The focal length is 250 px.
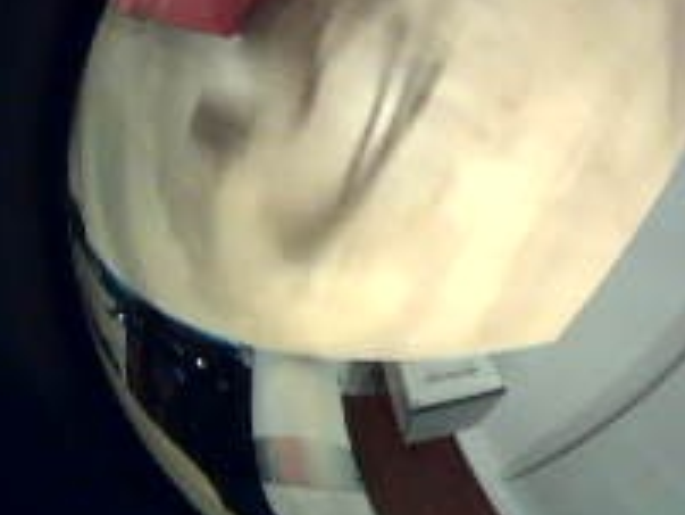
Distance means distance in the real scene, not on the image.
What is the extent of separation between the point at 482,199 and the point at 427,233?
0.145 feet

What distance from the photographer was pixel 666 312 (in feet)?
0.989

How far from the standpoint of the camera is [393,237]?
0.177 metres

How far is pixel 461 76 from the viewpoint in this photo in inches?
4.13

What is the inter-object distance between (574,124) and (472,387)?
3.523ft

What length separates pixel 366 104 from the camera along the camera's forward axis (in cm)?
12.5

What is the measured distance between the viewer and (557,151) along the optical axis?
0.392 feet

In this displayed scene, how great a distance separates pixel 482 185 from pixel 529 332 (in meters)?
0.237

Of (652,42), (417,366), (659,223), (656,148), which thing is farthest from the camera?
(417,366)

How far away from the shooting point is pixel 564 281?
0.209m

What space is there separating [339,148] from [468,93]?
0.077 m

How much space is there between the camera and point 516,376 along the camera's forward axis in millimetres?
941

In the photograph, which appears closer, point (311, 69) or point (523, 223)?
point (311, 69)

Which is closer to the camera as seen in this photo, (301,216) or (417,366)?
(301,216)

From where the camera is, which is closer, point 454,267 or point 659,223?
point 454,267

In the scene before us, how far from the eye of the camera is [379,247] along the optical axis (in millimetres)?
183

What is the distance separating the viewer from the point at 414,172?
5.73 inches

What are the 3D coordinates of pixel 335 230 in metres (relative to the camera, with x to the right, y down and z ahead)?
(-0.004, -0.016, 0.177)

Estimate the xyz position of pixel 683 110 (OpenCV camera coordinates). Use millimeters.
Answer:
(291, -128, 56)

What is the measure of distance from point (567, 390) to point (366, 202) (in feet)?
3.303

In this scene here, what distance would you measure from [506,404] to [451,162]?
130.1 centimetres

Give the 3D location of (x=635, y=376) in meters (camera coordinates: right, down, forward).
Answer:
(0.704, 0.442, 0.400)

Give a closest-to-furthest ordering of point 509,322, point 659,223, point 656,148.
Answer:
1. point 656,148
2. point 509,322
3. point 659,223
